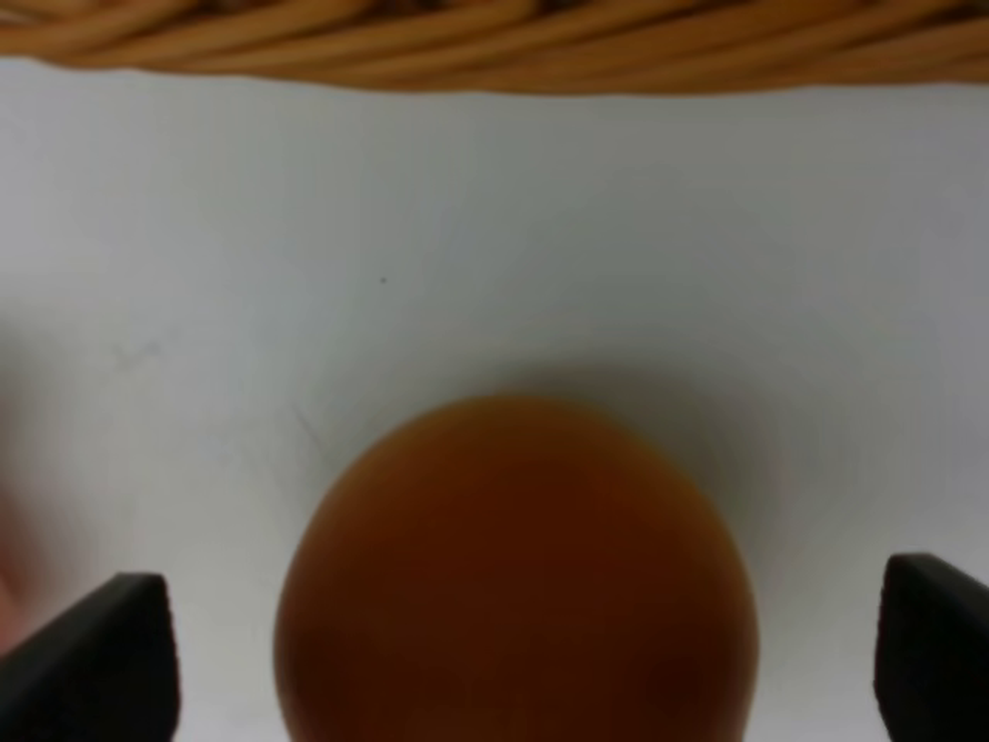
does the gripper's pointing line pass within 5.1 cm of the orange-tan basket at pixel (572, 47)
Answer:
No
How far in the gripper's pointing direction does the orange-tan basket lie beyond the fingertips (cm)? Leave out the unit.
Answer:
5.7
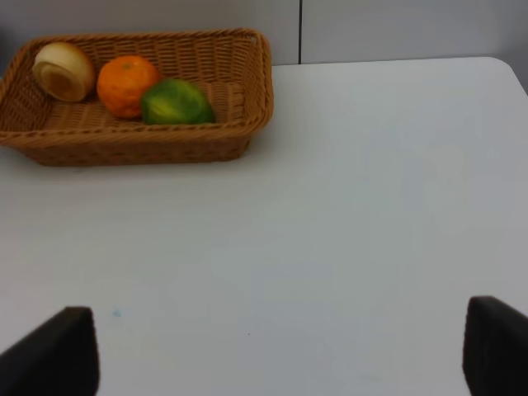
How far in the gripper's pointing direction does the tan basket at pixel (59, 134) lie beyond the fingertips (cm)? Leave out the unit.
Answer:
37.7
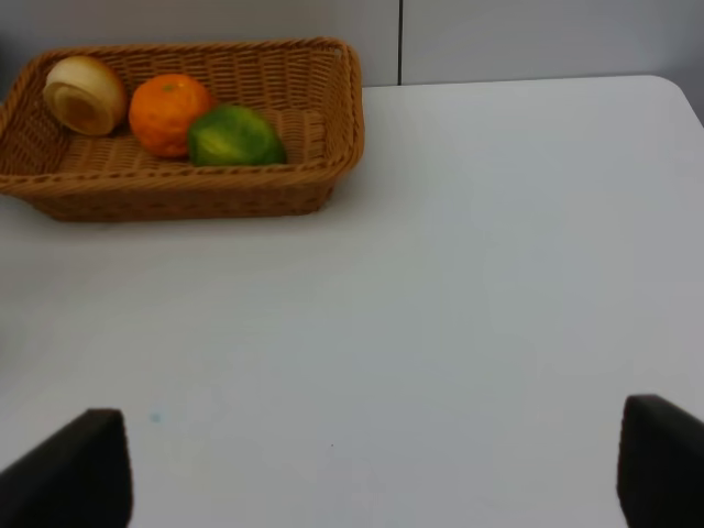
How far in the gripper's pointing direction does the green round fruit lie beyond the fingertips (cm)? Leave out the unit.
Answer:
40.8
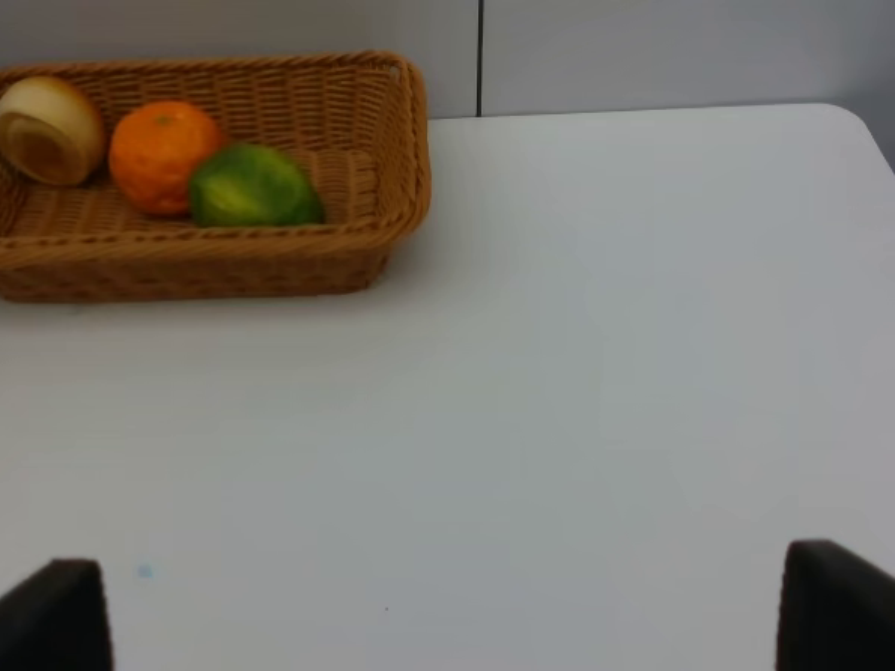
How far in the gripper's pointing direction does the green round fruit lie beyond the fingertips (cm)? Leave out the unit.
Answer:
40.8
